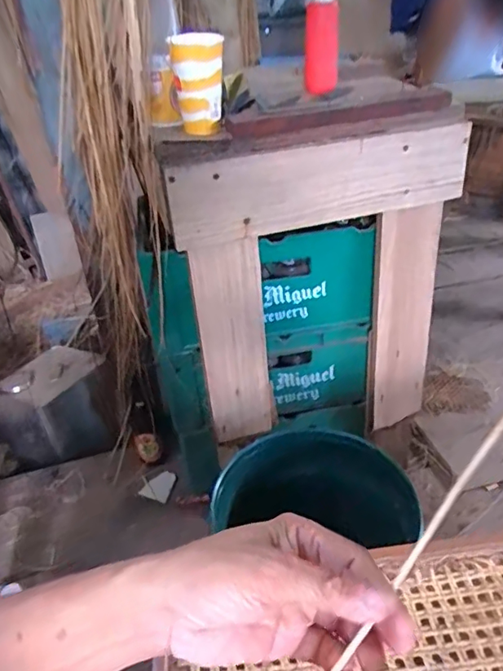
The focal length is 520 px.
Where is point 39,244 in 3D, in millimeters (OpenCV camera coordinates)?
(-963, -415, 2392)

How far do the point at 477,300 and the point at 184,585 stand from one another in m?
1.80

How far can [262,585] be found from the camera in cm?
25.3

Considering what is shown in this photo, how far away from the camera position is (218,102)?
29.04 inches

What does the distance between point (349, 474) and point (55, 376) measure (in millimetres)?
899

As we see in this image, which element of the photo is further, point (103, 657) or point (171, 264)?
point (171, 264)

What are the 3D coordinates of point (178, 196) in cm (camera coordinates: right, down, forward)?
(-10.0, -19.1, 72.2)

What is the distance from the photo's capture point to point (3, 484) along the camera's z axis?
4.276ft

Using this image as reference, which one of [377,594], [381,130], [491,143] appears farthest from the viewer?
[491,143]

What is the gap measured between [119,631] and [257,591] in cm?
8.3

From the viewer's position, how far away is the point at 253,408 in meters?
0.98

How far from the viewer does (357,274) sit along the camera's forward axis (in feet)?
3.15

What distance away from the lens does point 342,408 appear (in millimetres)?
1114

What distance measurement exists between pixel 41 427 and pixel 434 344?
111.2cm

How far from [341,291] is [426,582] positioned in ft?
1.84

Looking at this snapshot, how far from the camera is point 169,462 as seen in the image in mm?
1262

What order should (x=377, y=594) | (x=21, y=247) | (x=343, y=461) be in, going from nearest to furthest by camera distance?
1. (x=377, y=594)
2. (x=343, y=461)
3. (x=21, y=247)

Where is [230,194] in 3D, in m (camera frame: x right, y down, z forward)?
(-0.030, -0.199, 0.739)

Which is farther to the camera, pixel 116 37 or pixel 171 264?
pixel 171 264

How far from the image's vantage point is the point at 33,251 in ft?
7.93

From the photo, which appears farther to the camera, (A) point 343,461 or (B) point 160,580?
(A) point 343,461

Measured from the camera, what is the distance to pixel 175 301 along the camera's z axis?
933 mm

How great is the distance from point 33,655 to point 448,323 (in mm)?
1608
